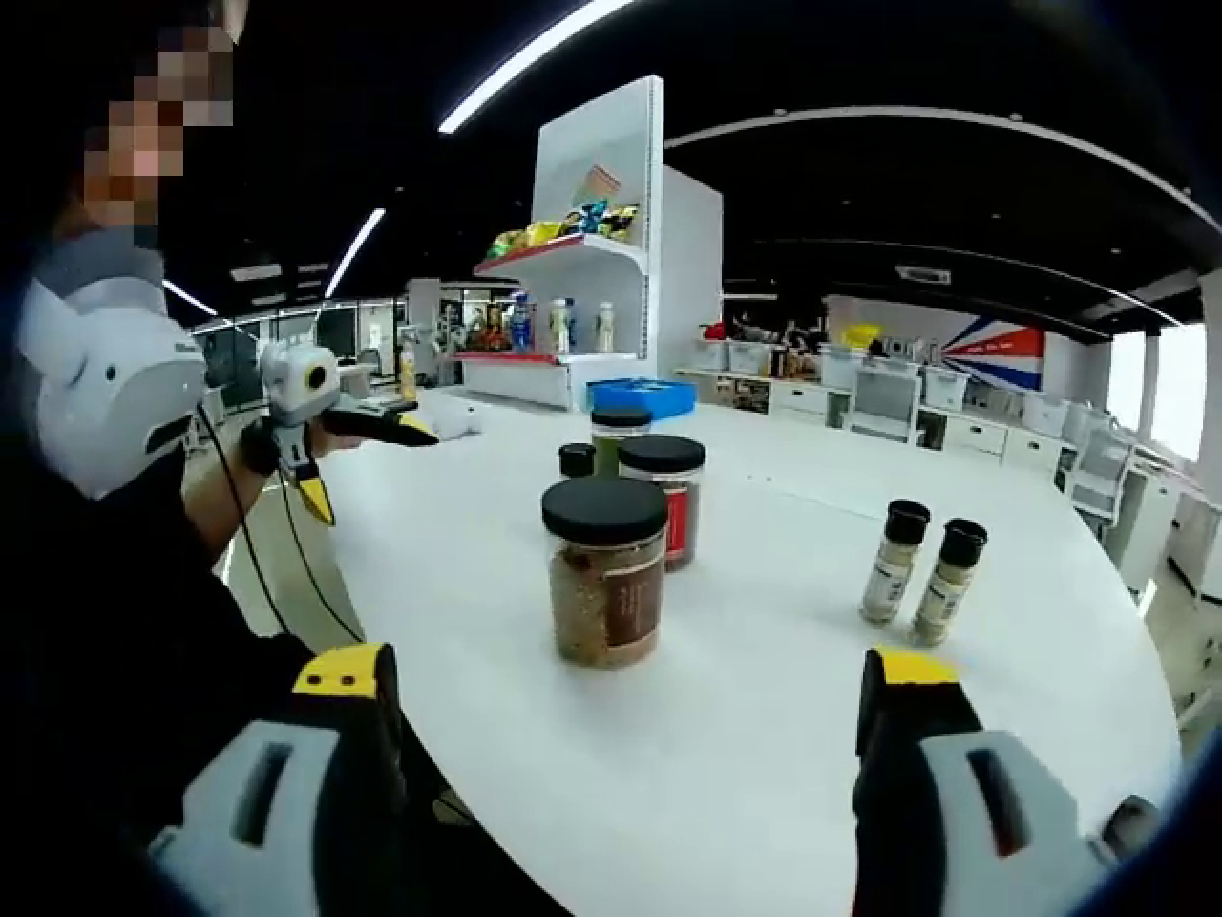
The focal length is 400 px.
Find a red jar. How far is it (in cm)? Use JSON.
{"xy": [680, 522], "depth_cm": 37.6}
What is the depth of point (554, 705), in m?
0.23
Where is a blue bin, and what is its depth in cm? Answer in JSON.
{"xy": [640, 396], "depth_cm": 105.0}
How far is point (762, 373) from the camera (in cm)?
263.8
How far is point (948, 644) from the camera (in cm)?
24.7
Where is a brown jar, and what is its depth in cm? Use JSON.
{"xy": [606, 570], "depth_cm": 24.1}
